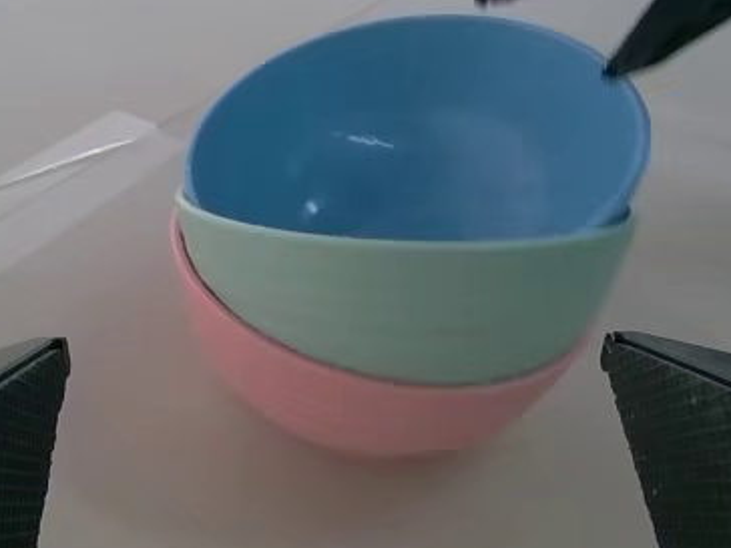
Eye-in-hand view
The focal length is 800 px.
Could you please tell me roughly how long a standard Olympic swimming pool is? About 50 metres
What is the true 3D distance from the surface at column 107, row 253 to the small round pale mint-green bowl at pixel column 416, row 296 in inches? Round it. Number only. 7
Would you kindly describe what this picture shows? A blue bowl sits tilted inside a pale green bowl, which rests in a pink bowl on a light surface, with dark gripper parts at the edges.
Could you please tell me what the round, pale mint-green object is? It is a bowl.
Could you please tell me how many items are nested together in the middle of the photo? Three items
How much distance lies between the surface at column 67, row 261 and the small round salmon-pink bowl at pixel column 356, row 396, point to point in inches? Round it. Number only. 7
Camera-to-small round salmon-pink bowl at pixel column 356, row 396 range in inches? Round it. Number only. 8
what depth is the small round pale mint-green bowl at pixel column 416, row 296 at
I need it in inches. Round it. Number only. 7
